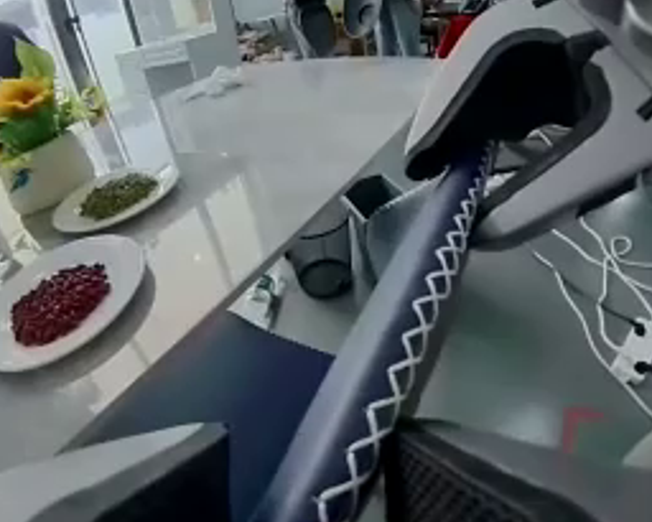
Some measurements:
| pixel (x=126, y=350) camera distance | 9.2 in. |
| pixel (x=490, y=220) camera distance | 6.0 in. |
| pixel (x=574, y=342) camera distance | 40.0 in. |
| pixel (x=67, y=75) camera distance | 113.1 in. |
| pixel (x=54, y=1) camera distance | 99.4 in. |
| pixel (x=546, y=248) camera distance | 52.6 in. |
